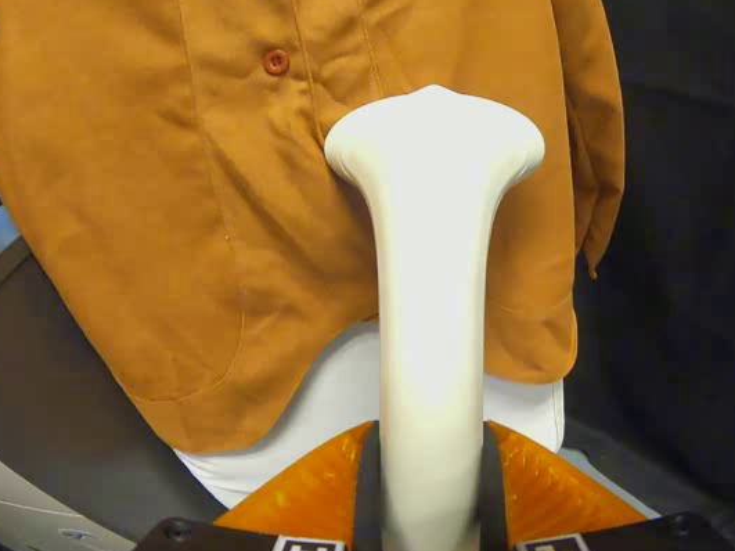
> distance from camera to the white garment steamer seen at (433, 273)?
About 136 millimeters from the camera.
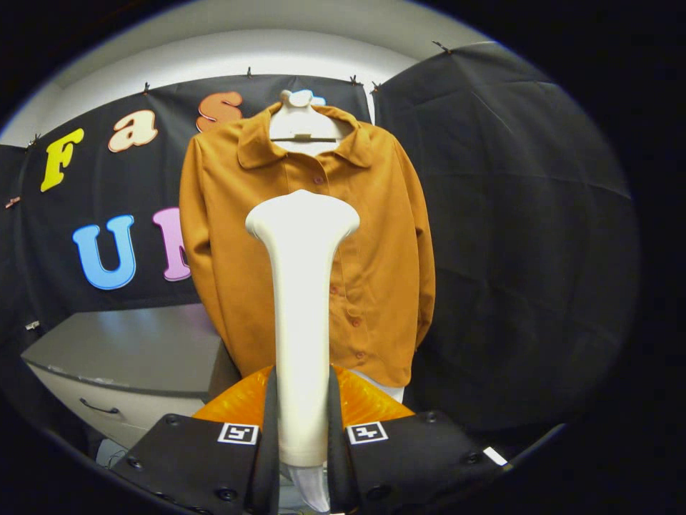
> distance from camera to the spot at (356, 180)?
About 398 millimeters from the camera.
